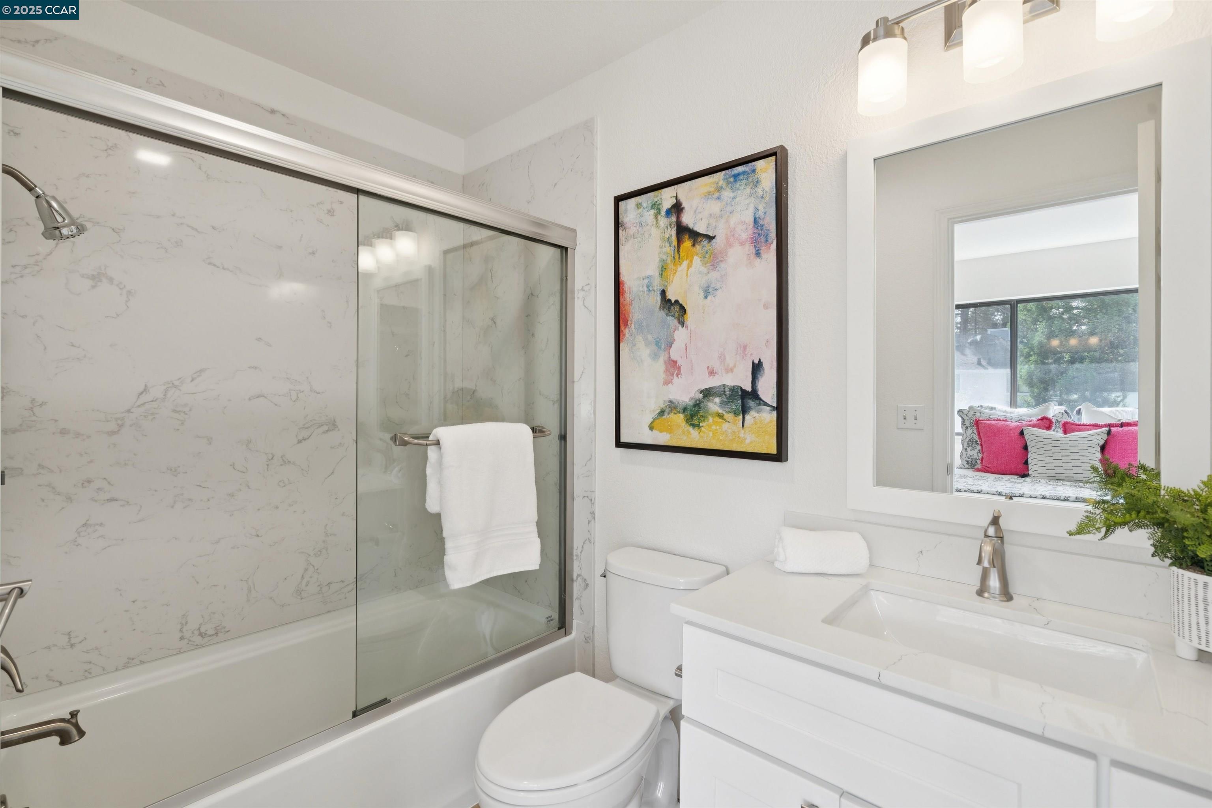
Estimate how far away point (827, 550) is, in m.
1.208
